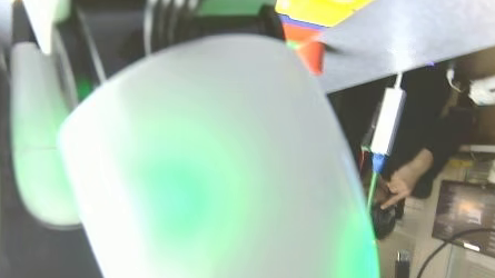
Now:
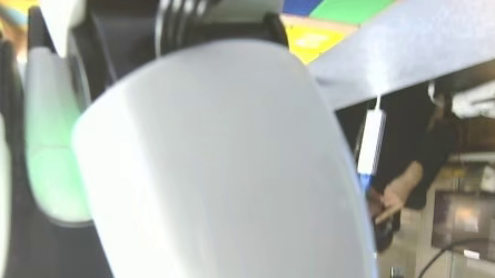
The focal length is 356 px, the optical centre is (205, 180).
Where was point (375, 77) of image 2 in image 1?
[400, 50]
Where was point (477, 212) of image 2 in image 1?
[481, 206]
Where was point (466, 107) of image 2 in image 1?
[485, 94]
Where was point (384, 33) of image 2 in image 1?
out of view
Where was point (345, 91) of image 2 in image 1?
[365, 65]
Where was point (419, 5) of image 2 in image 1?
out of view
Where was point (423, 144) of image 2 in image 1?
[435, 131]
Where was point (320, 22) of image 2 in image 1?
out of view
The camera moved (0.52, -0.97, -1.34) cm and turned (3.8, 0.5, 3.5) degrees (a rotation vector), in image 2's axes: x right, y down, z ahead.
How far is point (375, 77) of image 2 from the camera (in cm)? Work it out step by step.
In image 1: (400, 50)
Lens distortion: too large to triangulate
Depth by eye ≈ 38.8 cm
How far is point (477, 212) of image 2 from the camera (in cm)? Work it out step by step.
In image 1: (481, 206)
Lens distortion: too large to triangulate
Depth by eye ≈ 193.7 cm
